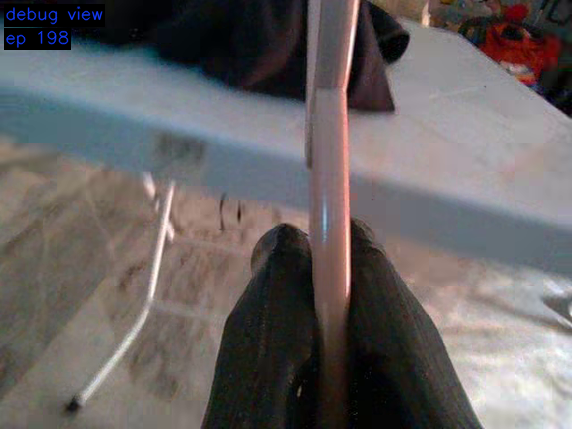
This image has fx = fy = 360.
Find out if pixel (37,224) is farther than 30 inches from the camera yes
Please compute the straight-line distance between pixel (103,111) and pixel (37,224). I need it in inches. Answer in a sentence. Pixel (103,111) and pixel (37,224) sit about 43.6 inches from each other.
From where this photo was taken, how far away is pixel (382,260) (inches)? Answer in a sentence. The camera is separated from pixel (382,260) by 2.8 inches.
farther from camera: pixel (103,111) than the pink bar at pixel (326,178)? yes
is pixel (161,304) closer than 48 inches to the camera yes
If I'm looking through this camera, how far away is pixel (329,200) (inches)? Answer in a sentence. The camera sees pixel (329,200) at a depth of 2.7 inches.
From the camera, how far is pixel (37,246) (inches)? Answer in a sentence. In camera coordinates, pixel (37,246) has a depth of 39.4 inches.
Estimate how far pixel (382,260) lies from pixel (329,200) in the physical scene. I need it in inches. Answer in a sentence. The straight-line distance between pixel (329,200) and pixel (382,260) is 0.6 inches.
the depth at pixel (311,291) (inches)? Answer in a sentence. The distance from the camera to pixel (311,291) is 2.6 inches.
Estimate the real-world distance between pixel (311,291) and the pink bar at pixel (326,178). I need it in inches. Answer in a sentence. Between pixel (311,291) and the pink bar at pixel (326,178), the distance is 0.9 inches.
